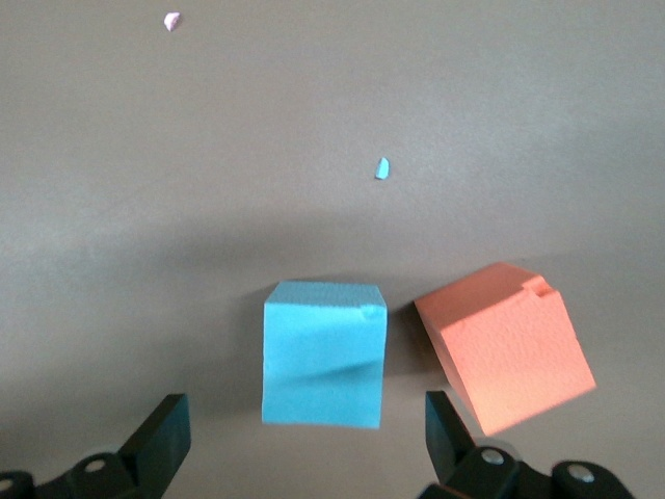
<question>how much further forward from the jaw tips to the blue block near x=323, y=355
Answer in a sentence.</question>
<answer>Only counting the approach direction, the blue block near x=323, y=355 is forward of the fingertip plane by 3.6 cm.</answer>
